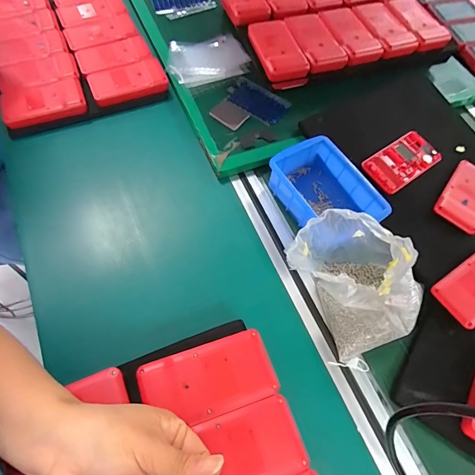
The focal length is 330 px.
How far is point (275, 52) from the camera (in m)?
0.499
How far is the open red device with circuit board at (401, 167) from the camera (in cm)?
48.6
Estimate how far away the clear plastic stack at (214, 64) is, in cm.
55.4
